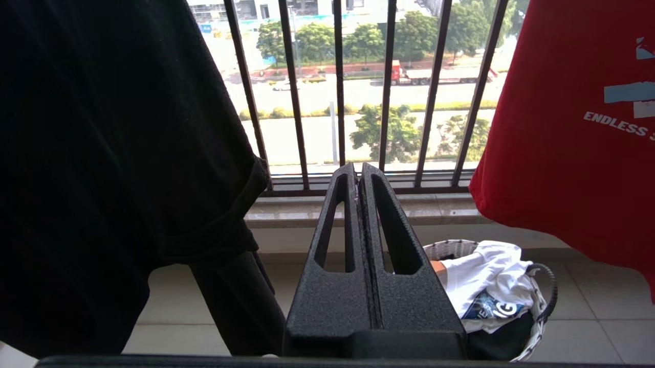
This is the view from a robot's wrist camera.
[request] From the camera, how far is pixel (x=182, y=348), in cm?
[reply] 111.3cm
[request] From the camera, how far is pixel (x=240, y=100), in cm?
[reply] 139.3cm
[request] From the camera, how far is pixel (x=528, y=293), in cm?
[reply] 77.1cm
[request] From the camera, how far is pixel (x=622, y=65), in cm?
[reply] 37.9cm
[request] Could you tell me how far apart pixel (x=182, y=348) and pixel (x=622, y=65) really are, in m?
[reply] 1.289m
